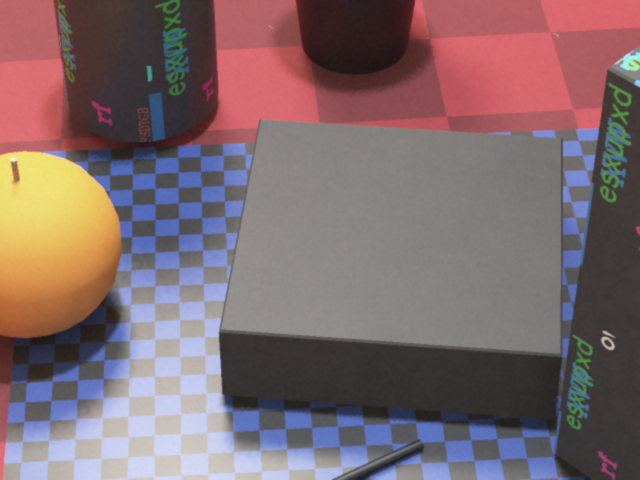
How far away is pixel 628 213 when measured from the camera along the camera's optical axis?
55.8cm

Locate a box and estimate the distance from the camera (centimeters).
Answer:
[398, 270], 67.3 centimeters

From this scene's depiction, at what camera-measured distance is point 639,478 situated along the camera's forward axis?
2.050ft

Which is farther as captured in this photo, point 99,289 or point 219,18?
point 219,18

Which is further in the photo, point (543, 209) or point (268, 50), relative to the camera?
point (268, 50)

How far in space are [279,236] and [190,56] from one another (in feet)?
0.35

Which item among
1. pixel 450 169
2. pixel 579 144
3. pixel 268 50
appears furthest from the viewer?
pixel 268 50

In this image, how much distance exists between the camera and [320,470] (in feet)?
2.13

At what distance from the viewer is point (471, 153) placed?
72.1cm

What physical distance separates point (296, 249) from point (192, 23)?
0.12 meters

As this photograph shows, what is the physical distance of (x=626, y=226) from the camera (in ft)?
1.84

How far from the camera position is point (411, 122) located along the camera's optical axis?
79.3cm

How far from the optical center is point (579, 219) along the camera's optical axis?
74.6 cm

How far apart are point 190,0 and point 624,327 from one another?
0.811 ft

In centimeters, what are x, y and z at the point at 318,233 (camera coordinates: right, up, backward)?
(-0.1, 0.2, -68.7)

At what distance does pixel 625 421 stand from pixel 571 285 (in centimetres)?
11.3

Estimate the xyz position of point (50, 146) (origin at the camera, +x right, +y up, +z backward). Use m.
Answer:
(-0.117, 0.041, -0.781)

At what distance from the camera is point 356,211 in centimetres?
69.6
